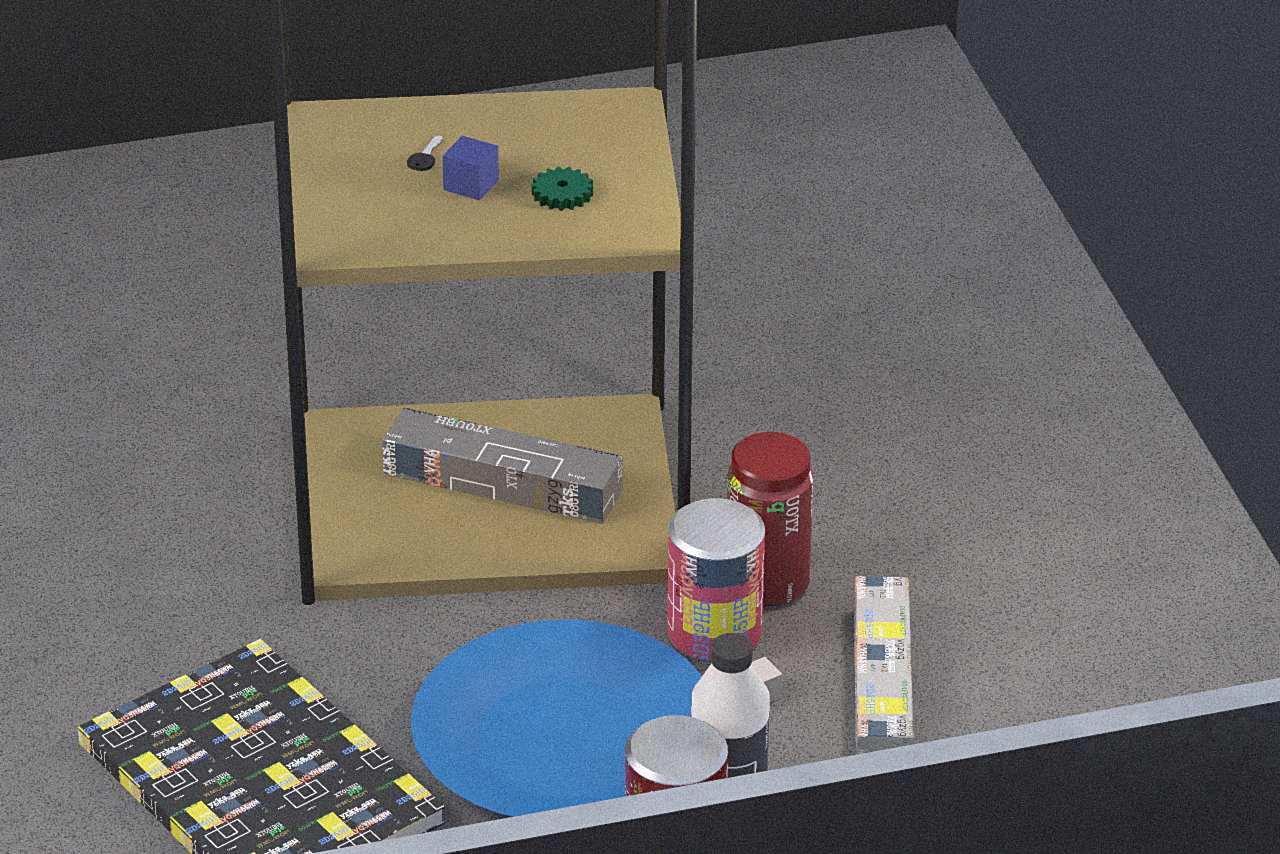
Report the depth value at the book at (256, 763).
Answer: Around 10.4 ft
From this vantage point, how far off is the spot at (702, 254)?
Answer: Around 12.2 ft
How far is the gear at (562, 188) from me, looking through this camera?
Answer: Around 10.6 ft
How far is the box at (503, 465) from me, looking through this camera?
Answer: Around 11.1 ft
